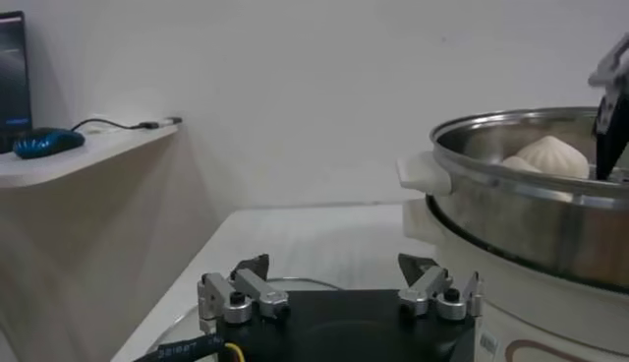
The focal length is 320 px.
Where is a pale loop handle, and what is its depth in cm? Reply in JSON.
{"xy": [423, 175], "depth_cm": 30.3}
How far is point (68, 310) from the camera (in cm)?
93.0
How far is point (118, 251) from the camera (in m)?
0.834
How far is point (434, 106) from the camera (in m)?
0.629
